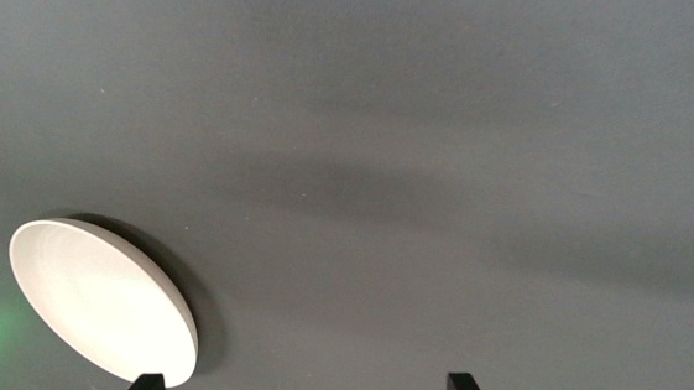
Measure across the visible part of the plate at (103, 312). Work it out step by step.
Real span ≈ 19.1 cm
Opposite edges: (18, 229), (194, 369)
Apparent span = √((194 - 18)² + (369 - 229)²) = 225 px
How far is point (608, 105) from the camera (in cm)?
21.5
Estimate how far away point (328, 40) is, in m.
0.242
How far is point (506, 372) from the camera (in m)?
0.328
